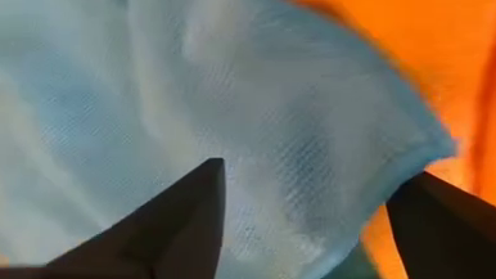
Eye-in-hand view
To reach the light blue cloth seen at x=103, y=62, the hand has to go left.
The photo places the light blue cloth seen at x=103, y=62 at a depth of 0.191 m.
To line the gripper up with the light blue cloth seen at x=103, y=62 in its own frame, it must move 0.007 m up.
